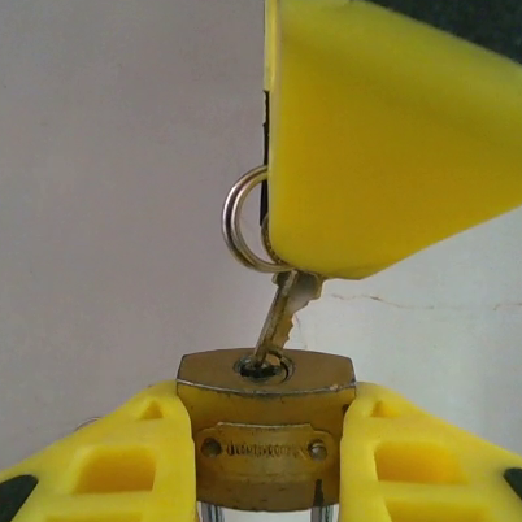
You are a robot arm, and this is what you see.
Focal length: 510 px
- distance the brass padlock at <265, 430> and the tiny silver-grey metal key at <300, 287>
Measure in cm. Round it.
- 2cm
